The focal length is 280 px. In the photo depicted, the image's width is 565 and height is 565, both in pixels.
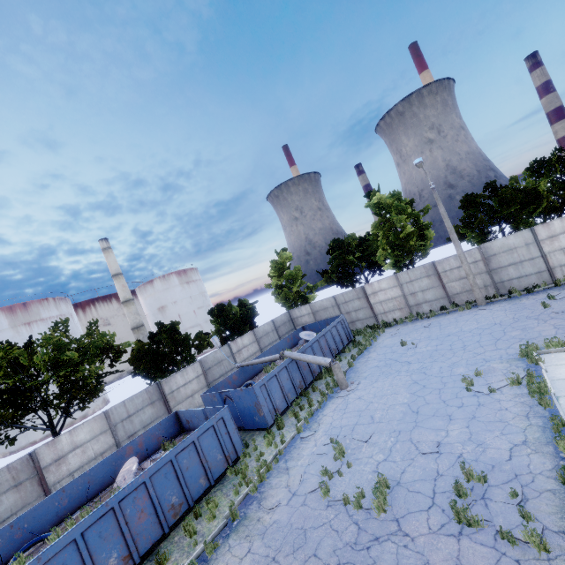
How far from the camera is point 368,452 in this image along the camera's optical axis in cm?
943

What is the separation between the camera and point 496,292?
1933 centimetres

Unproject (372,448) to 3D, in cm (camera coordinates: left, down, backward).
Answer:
(-302, 561, -953)

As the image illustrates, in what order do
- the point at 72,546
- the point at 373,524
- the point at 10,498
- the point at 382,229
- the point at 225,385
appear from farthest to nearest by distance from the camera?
the point at 382,229 > the point at 225,385 > the point at 10,498 > the point at 72,546 > the point at 373,524

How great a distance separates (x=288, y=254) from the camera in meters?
31.4

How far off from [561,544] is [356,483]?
4449 millimetres

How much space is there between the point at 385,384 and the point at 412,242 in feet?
41.2

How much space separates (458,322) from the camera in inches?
694

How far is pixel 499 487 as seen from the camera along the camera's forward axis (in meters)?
6.50

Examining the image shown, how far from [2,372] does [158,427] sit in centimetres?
834

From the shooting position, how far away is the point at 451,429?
893 centimetres

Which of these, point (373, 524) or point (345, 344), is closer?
point (373, 524)

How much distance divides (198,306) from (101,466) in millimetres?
45749

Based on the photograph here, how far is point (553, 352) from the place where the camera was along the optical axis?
35.1ft

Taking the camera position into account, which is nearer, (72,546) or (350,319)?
(72,546)

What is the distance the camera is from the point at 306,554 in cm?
681

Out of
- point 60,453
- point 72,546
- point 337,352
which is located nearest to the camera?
point 72,546

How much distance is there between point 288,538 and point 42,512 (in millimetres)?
9389

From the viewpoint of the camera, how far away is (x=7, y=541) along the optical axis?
9430mm

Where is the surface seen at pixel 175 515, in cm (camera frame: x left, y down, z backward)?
(364, 789, -958)

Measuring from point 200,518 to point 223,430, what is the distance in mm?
2953

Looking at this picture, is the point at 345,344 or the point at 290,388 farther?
the point at 345,344

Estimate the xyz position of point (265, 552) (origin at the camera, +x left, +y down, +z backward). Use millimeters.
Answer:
(447, 6996, -7328)
